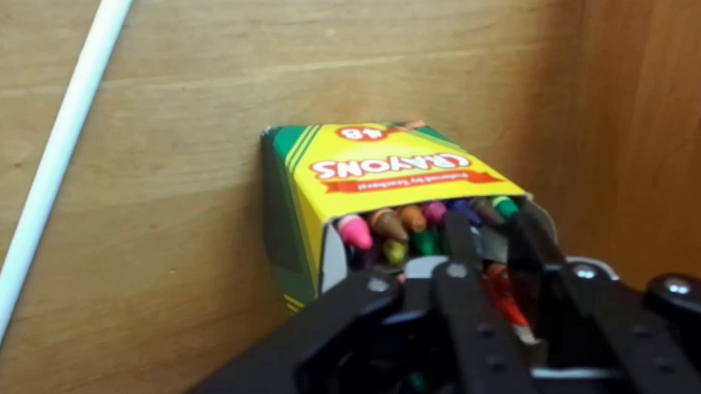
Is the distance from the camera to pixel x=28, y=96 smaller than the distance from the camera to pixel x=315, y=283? no
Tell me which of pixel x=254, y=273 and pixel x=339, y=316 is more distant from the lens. pixel x=254, y=273
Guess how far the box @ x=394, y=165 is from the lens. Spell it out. twenty centimetres
